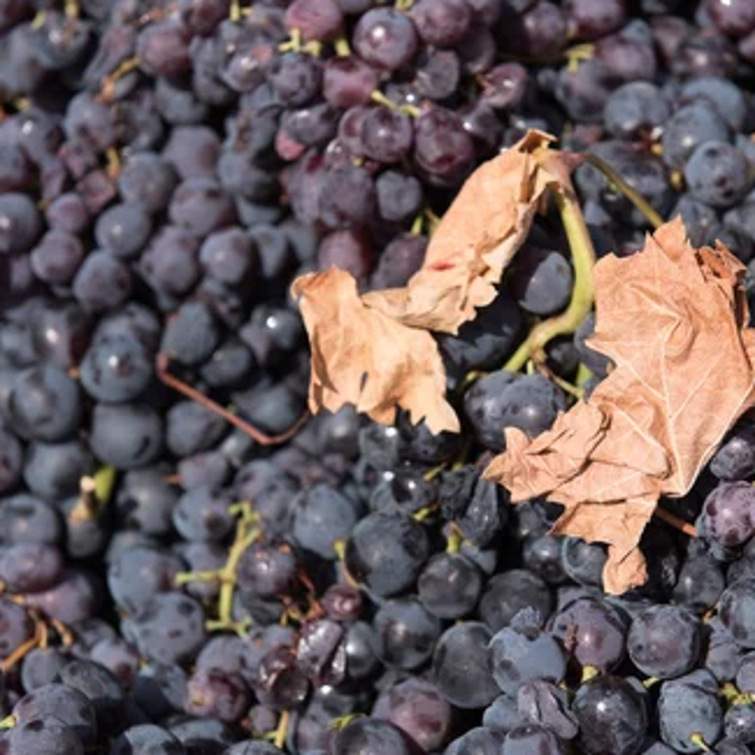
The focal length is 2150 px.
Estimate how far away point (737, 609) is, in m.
0.416
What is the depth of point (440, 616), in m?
0.449
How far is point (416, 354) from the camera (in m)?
0.449
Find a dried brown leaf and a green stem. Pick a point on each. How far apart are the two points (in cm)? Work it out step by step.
Dried brown leaf: pixel (646, 396), depth ≈ 42.4 cm
Green stem: pixel (579, 286), depth ≈ 45.2 cm
Offset across the image ≈ 2.5 cm
Depth offset = 45.2 − 42.4 = 2.8 cm
Straight-line distance = √(offset across the image² + depth offset²) = √(2.5² + 2.8²) = 3.8 cm
